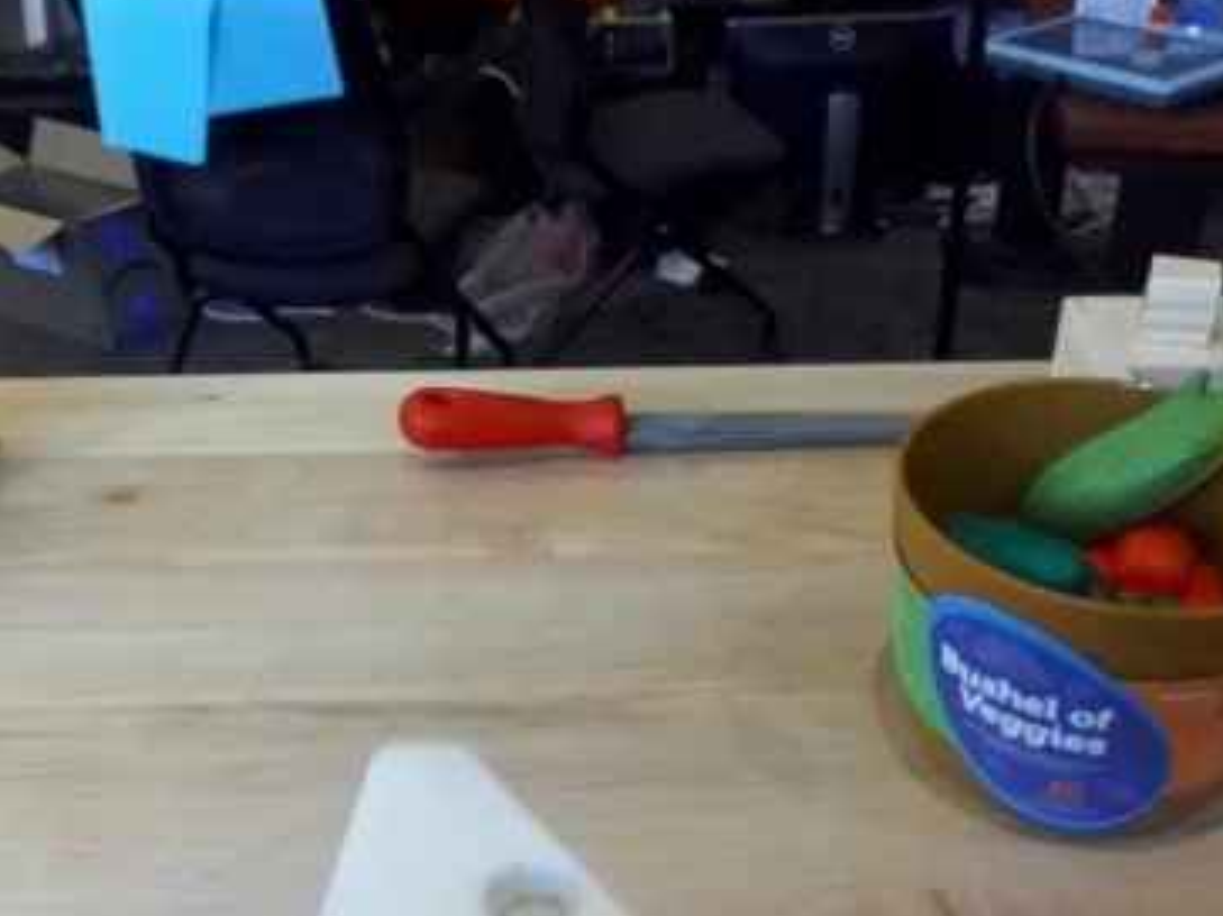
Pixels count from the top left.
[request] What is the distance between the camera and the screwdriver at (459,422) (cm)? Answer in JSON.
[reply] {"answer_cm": 56.7}
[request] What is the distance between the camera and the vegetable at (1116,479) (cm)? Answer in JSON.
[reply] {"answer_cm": 40.7}
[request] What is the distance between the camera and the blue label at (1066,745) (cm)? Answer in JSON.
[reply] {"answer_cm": 35.7}
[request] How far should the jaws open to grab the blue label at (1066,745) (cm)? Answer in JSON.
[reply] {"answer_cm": 7.9}
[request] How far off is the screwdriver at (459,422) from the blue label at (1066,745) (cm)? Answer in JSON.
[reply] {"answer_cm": 32.5}
